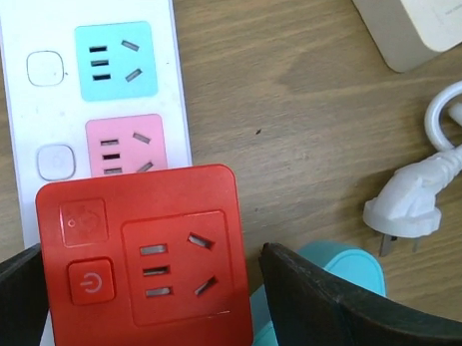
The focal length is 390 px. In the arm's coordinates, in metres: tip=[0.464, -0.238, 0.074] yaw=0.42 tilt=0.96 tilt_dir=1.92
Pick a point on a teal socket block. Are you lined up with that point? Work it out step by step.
Teal socket block: pixel (115, 52)
Spot straight below the gripper: (159, 249)
Error right in the image: about -0.019 m
Error up in the image: about 0.086 m
Image right, in the arm's axes = (cos(yaw), sin(yaw)) = (cos(0.42), sin(0.42)) = (0.913, 0.408)
Image up, in the arm's axes = (-sin(yaw), cos(yaw)) = (-0.408, 0.913)
Move = error right * image right + error up * image up = -0.019 * (0.913, 0.408) + 0.086 * (-0.408, 0.913) = (-0.052, 0.071) m
Goal = tip + move = (0.464, -0.238) + (-0.052, 0.071) = (0.412, -0.167) m
Length of the move = sqrt((-0.052)^2 + 0.071^2) = 0.088 m
Lined up (within 0.02 m)? 0.088 >= 0.02, so no
